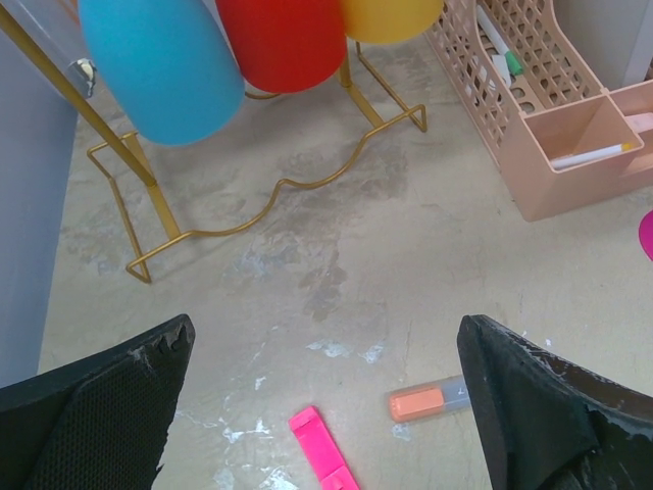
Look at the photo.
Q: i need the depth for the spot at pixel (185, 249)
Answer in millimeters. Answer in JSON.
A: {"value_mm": 474}
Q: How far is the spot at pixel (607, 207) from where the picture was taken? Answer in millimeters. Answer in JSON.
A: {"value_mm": 423}
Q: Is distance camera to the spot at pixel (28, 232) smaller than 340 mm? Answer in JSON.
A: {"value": false}
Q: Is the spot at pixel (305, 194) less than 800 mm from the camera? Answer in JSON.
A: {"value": true}
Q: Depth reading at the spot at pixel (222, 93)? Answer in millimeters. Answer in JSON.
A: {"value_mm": 295}
